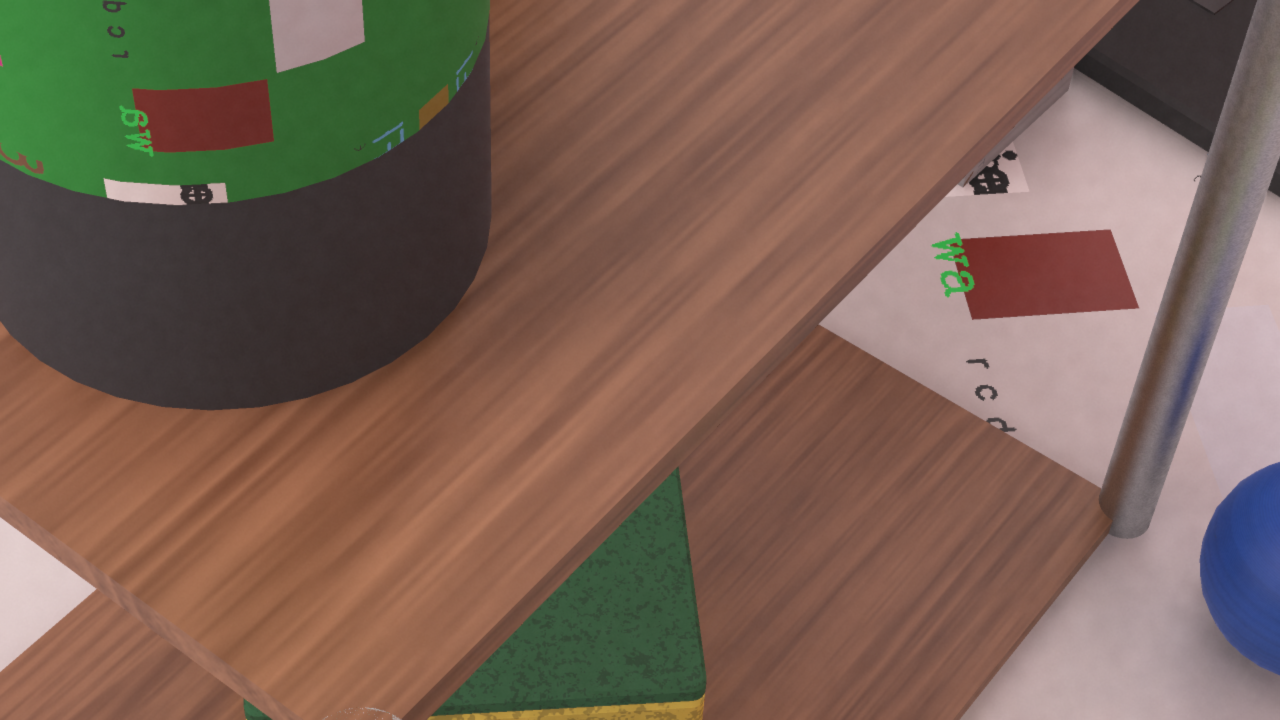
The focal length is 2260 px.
Between the surface at (712, 75) and the surface at (1125, 32), the greater distance from the camera belongs to the surface at (1125, 32).
Between the surface at (529, 534) and the surface at (841, 488), the greater distance from the camera belongs to the surface at (841, 488).
Between the surface at (704, 652) and the surface at (268, 526), the greater distance from the camera belongs to the surface at (704, 652).
Along the camera's viewing axis, the surface at (641, 591) is 554 mm out.
The straight-line distance between the surface at (712, 75) and the surface at (641, 591) is 220 mm.
The distance of the surface at (268, 526) from the surface at (1125, 32) is about 497 mm.
